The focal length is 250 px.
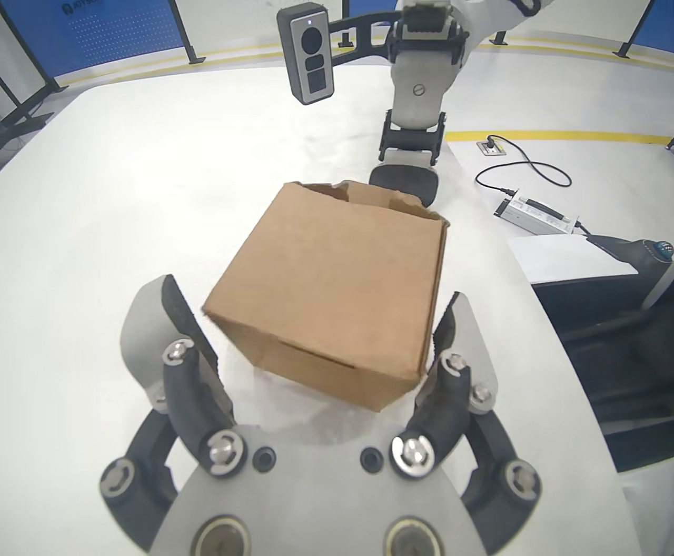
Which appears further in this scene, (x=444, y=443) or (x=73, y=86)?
(x=73, y=86)

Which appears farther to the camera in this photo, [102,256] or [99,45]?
[99,45]

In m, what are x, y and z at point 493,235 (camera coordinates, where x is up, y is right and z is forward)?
(0.042, 0.152, 0.219)

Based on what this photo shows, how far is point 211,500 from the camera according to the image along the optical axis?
0.171 ft

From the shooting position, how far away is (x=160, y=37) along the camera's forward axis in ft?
6.75

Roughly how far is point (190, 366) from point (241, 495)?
0.04 metres

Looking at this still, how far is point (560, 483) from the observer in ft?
0.40

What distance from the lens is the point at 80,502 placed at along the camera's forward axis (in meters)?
0.12

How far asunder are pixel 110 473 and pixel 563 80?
303.2cm

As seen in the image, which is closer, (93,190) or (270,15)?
(93,190)

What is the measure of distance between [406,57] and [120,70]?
3.56m

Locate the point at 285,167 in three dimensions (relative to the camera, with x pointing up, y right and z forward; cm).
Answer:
(12.7, -4.0, 27.4)

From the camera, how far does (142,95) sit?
0.40m

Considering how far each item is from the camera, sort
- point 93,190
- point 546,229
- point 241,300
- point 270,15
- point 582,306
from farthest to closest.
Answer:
point 270,15 → point 546,229 → point 582,306 → point 93,190 → point 241,300

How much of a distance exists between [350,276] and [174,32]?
323.3 cm

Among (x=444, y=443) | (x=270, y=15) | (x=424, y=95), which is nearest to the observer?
(x=444, y=443)

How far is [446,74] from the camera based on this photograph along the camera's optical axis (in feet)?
0.56

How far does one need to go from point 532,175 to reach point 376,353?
155.5 cm

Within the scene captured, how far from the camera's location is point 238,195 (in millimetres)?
251

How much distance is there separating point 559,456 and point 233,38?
3.21 m

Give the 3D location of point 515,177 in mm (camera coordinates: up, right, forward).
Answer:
(502, 921, 1153)

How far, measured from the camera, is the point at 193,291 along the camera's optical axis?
0.19m

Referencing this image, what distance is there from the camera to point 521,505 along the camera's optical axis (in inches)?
2.15
